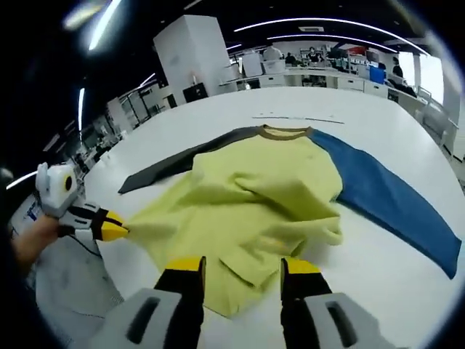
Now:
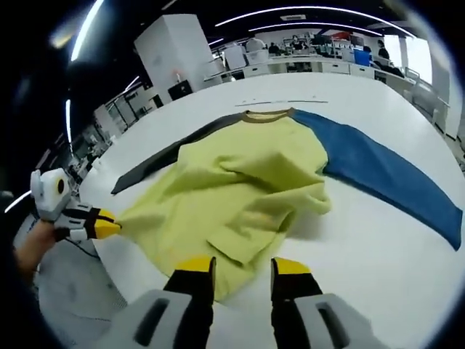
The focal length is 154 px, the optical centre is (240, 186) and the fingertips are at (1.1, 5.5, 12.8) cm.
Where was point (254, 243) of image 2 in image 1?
[266, 267]
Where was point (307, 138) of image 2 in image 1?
[324, 162]
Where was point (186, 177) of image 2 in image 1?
[201, 190]
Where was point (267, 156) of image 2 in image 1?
[284, 179]
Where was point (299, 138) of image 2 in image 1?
[316, 162]
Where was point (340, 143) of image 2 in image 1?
[355, 170]
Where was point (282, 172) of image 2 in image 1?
[299, 199]
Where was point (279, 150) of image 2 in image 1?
[296, 173]
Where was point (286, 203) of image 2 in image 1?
[301, 232]
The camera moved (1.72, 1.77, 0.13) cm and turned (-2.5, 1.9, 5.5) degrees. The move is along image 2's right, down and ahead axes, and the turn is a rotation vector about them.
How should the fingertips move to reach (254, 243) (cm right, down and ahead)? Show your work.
Match in image 1: (266, 267)
Lens distortion: too large to triangulate
Depth ~ 15.2 cm
Right of the camera ~ 1.5 cm
Down from the camera ~ 6.0 cm
Offset = (right, down, depth) - fingertips = (1.5, 6.0, 15.2) - (1.1, 5.5, 12.8) = (0.4, 0.5, 2.4) cm
If I closed now, would that point be between the fingertips? no
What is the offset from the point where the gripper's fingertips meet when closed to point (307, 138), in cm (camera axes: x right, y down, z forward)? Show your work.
Match in image 1: (324, 162)
Lens distortion: too large to triangulate
Depth ~ 22.9 cm
Right of the camera ~ 11.3 cm
Down from the camera ~ -8.0 cm
Offset = (right, down, depth) - fingertips = (11.3, -8.0, 22.9) - (1.1, 5.5, 12.8) = (10.2, -13.5, 10.1) cm
If I closed now, would that point be between the fingertips? no
